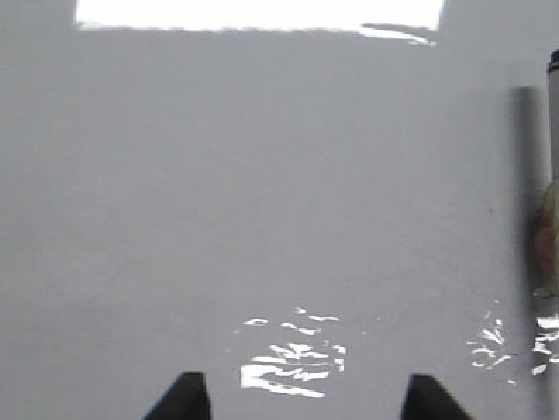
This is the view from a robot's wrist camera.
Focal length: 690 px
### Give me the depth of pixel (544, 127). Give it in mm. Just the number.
283

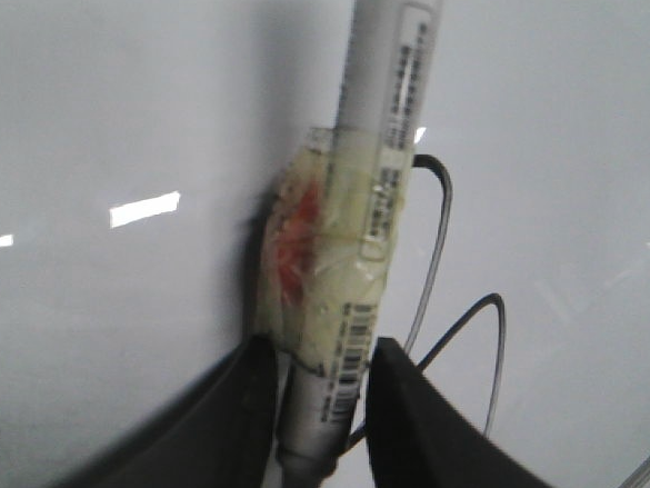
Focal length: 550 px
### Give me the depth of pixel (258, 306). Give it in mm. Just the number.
109

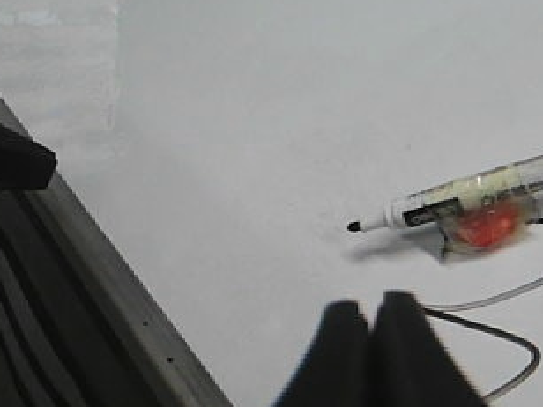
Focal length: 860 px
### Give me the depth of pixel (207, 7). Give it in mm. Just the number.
638

